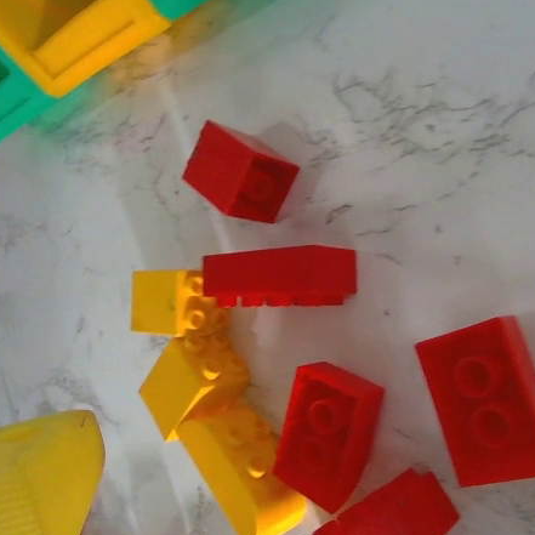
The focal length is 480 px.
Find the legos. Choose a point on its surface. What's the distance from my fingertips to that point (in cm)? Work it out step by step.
Where the fingertips would meet: at (337, 438), depth ≈ 9.3 cm
Legos: at (487, 399), depth ≈ 15.3 cm
Forward = object depth - fingertip depth = 15.3 - 9.3 = 6.0 cm
Right of the fingertips ≈ 4.8 cm
Down from the fingertips ≈ 1.1 cm
Distance = √(forward² + right² + down²) = √(6.0² + 4.8² + 1.1²) = 7.8 cm
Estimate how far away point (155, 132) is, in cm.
29.7
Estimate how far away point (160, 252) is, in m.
0.286
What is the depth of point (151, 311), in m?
0.237
